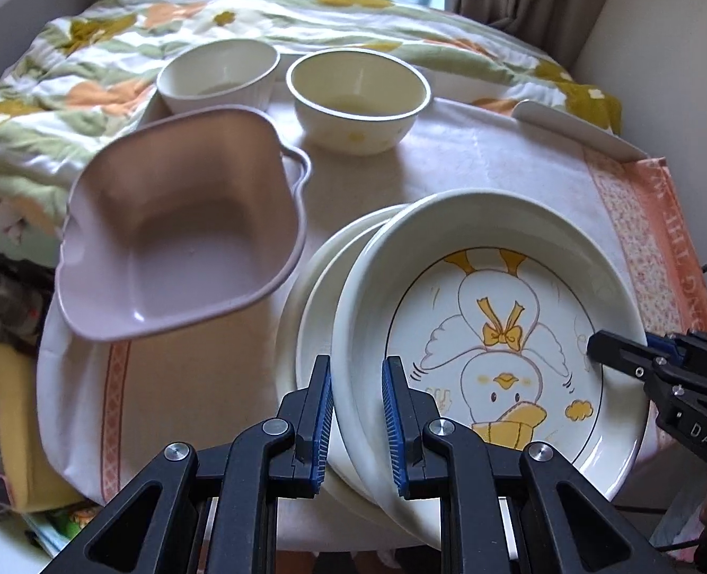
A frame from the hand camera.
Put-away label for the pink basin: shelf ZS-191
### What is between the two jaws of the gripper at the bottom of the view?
a plate's rim

### checking depth order, the spot at pixel 396,304 or the spot at pixel 365,30 nearer the camera?
spot at pixel 396,304

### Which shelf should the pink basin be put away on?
The pink basin should go on shelf ZS-191.

### I want to know how far the duck plate at 492,330 is from the camera. (Unit: centimeters)
14.8

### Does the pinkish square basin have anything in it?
no, it's empty

### Give me the range from the camera to the pink dish at 179,234. (Unit: centimeters)
23.4

### For the log: distance between the table at 465,160 and the pink dish at 179,234? (Unit: centimeters)
28.4

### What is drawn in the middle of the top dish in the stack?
It shows a cartoon duck wearing a yellow bow and scarf.

